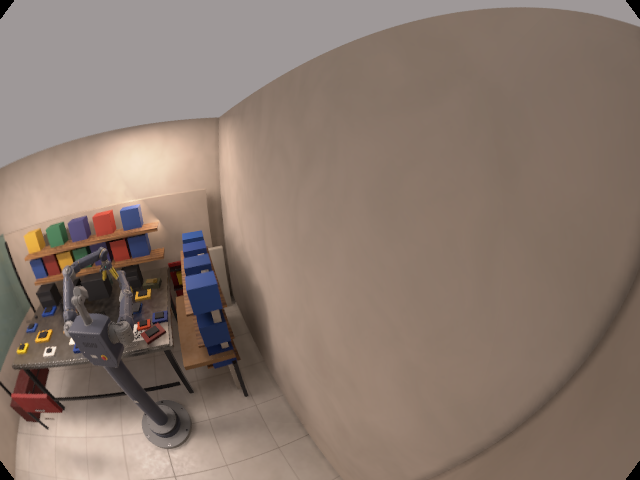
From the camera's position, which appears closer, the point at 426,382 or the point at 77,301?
the point at 426,382

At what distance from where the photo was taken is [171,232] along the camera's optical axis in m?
2.411

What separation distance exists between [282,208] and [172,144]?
211.9cm

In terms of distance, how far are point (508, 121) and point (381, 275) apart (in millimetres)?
458

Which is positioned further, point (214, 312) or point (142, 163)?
point (142, 163)

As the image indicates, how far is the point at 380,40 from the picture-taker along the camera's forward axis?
16.11 inches

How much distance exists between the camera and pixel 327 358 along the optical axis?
949mm

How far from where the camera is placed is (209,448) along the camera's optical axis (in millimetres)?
1298

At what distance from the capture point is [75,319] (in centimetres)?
81.7

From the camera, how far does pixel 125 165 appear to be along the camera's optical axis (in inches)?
76.17

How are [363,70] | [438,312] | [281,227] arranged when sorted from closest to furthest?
[438,312]
[363,70]
[281,227]

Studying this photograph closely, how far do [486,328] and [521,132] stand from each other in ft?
1.154

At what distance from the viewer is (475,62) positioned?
0.852 ft

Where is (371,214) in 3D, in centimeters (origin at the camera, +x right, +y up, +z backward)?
(13.0, 6.5, -58.1)

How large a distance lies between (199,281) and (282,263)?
2.277 ft

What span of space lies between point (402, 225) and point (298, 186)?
0.507 meters

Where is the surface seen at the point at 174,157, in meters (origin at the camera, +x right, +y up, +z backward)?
(-1.697, 0.962, -2.250)

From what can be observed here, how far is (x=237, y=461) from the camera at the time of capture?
124.6 cm

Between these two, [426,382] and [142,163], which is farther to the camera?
[142,163]

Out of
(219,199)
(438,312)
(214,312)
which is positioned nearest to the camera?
(438,312)

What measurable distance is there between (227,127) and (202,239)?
112.2 centimetres

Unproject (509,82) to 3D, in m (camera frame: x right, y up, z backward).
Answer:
(0.303, 0.252, -0.225)

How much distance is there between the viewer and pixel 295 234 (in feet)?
3.254
